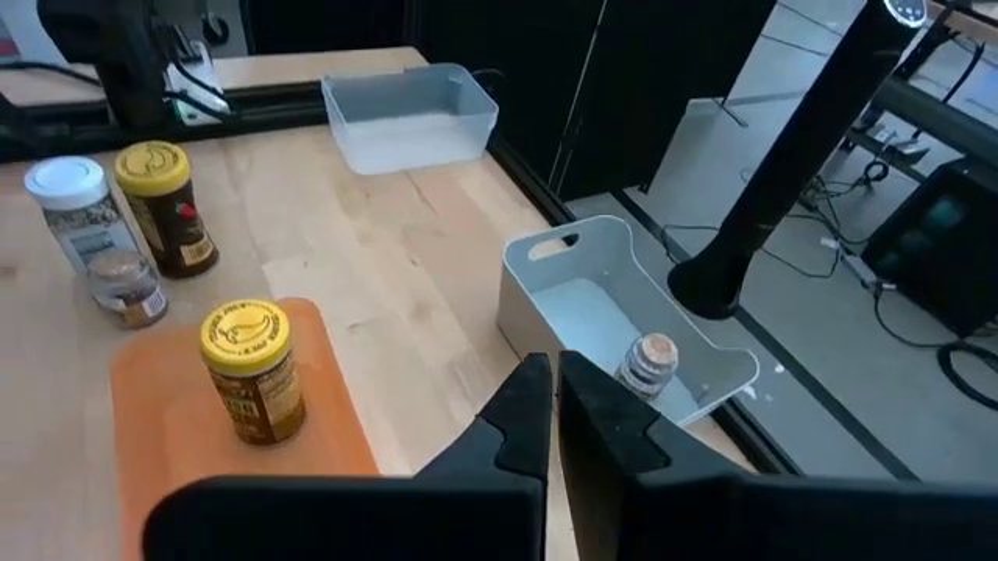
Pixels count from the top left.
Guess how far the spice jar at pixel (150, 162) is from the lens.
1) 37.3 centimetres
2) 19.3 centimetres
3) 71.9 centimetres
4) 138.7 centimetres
1)
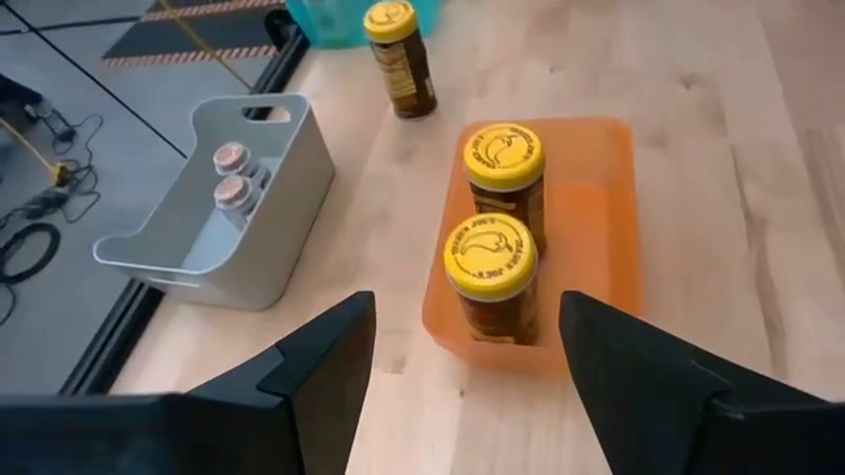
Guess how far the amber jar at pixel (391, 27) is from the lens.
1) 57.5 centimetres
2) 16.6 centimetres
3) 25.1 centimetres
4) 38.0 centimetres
4)
